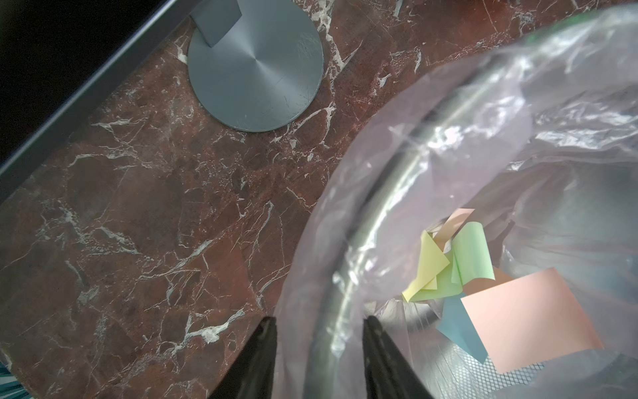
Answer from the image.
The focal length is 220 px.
How far off is the spot at (130, 367) from whoever took this picture? I need it in inches. A rough figure will do. Answer in JSON.
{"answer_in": 12}
Can you see whether the spot at (480, 70) or the spot at (497, 38) is farther from the camera? Answer in JSON.
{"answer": "spot at (497, 38)"}
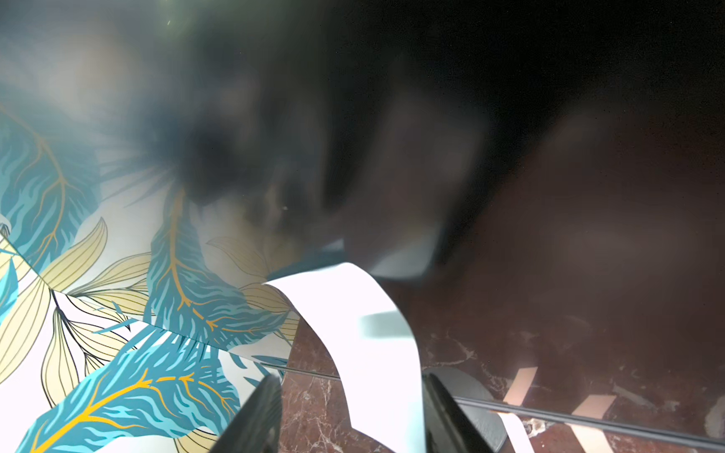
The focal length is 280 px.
How far off is the spot at (177, 348) from whoever took this picture? I need it in inches. A rough figure will do. Answer in JSON.
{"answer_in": 27}
Can you see whether the spot at (516, 439) or the spot at (364, 450) is farther from the camera? Answer in JSON.
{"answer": "spot at (364, 450)"}
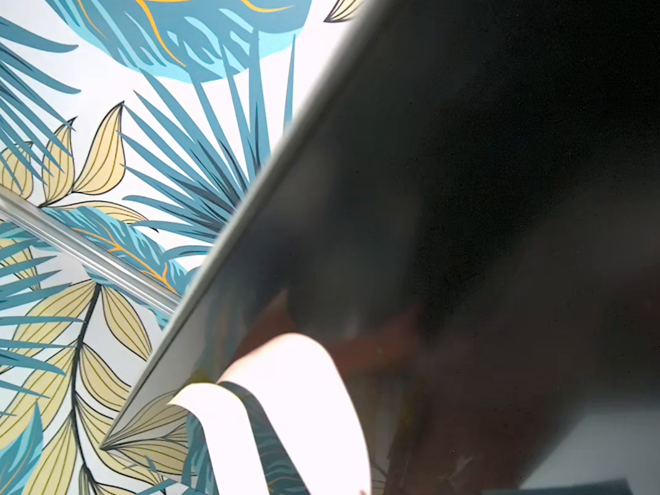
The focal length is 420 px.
How far off is the spot at (6, 316) from whoever took this picture? I need it in inches. A rough figure will do. Answer in JSON.
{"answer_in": 30}
Can you see whether the spot at (220, 47) or the spot at (5, 492) is farther from the camera? Answer in JSON.
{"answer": "spot at (5, 492)"}
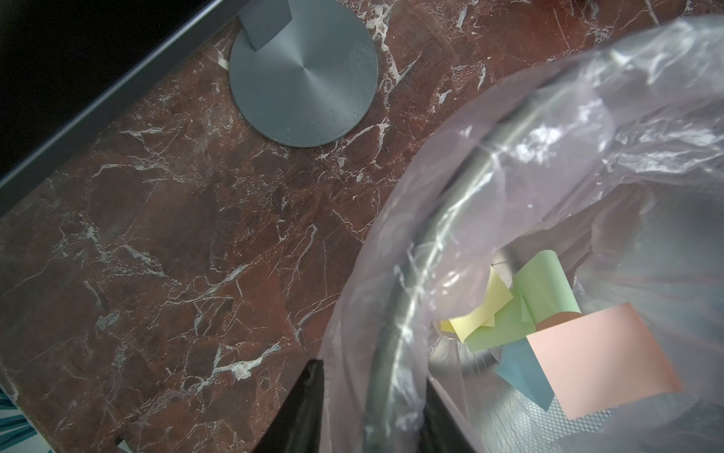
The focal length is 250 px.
How far off is the spot at (111, 318) from whoever took this picture? I need it in inches. A rough figure will do. Answer in JSON.
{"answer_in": 13}
Can you see whether the spot at (484, 86) or the spot at (637, 337) is farther from the camera? Answer in JSON.
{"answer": "spot at (484, 86)"}
